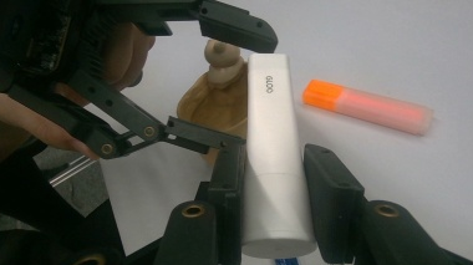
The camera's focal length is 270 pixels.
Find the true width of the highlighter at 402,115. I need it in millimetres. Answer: 25 mm
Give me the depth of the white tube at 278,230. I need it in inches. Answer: 2.8 in
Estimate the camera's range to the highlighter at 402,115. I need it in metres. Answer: 0.231 m
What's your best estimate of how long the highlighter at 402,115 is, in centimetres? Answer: 11.1 cm
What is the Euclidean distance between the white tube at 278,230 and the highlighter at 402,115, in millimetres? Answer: 211 mm
